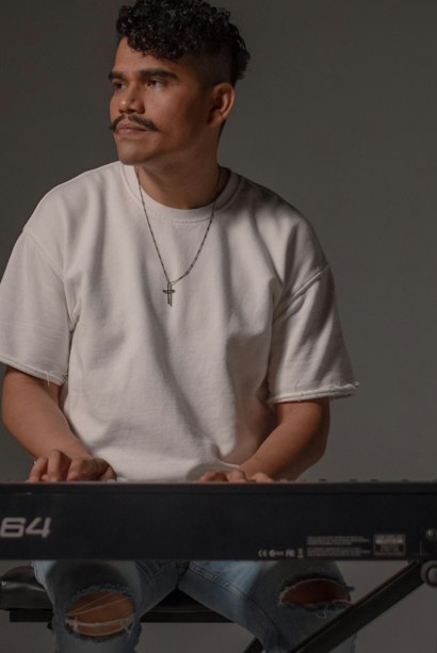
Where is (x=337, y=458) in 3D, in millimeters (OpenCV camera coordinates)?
(291, 325, 4031)

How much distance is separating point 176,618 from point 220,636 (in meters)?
1.82

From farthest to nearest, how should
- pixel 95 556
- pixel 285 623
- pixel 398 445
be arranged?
pixel 398 445 → pixel 285 623 → pixel 95 556

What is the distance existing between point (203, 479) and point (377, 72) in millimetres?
2395

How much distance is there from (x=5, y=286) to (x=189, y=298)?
0.27 metres

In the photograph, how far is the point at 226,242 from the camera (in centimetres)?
241

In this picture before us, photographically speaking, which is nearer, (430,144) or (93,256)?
(93,256)

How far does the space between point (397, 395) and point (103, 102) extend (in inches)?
40.4

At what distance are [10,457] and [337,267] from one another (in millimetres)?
933

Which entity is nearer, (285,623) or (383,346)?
(285,623)

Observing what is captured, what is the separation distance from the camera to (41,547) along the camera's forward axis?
177 centimetres

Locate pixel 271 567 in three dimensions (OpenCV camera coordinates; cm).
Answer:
(7, 31, 213)

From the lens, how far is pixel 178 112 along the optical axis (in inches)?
91.3

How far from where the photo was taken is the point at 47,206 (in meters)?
2.41

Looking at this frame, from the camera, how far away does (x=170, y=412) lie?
7.56 feet

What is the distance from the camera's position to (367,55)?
4.11 metres

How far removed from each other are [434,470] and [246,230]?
69.1 inches

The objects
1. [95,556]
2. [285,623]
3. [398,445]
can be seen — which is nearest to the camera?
[95,556]

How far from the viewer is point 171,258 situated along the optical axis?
7.82ft

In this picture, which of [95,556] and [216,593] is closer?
[95,556]

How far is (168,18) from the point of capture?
2330mm

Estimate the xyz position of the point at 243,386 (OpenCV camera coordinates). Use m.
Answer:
(0.04, 0.09, 2.37)

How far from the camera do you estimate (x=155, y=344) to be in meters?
2.33
